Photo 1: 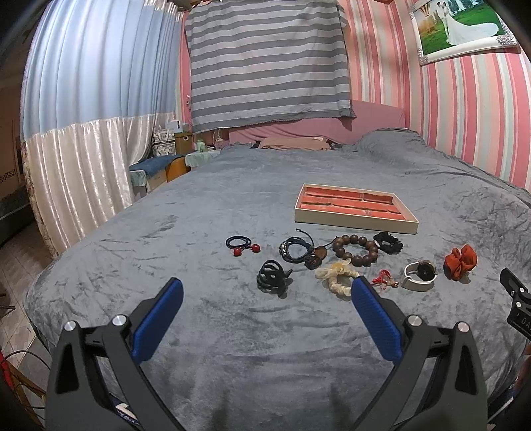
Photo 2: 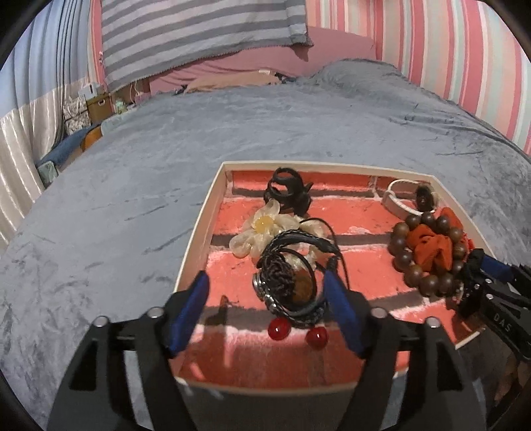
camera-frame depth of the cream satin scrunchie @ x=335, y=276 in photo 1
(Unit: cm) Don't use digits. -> thirty centimetres
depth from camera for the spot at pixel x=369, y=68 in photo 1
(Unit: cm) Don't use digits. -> one hundred sixty-five centimetres
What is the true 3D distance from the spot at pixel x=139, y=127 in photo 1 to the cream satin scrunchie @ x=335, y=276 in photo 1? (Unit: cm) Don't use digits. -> two hundred twenty-six centimetres
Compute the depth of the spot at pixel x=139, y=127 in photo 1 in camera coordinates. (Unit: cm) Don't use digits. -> one hundred seventy centimetres
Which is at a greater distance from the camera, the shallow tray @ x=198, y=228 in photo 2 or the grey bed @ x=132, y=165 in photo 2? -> the grey bed
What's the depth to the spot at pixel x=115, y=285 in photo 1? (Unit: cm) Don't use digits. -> twenty-nine centimetres
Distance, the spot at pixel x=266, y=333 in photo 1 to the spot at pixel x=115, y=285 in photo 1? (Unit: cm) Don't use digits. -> twenty-nine centimetres
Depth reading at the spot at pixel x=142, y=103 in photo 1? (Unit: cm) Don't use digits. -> one hundred sixty centimetres
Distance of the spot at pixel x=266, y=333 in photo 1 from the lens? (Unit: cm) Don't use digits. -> twenty-three centimetres
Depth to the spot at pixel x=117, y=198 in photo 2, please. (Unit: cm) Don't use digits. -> twenty-seven centimetres
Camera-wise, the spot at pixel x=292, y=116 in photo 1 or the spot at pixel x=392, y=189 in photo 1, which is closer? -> the spot at pixel x=392, y=189 in photo 1
